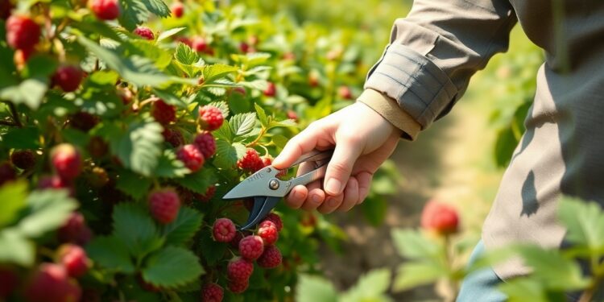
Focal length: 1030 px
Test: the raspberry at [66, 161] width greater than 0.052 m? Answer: No
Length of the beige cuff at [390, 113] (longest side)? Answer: Approximately 0.077 m
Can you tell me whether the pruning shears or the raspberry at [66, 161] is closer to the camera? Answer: The raspberry
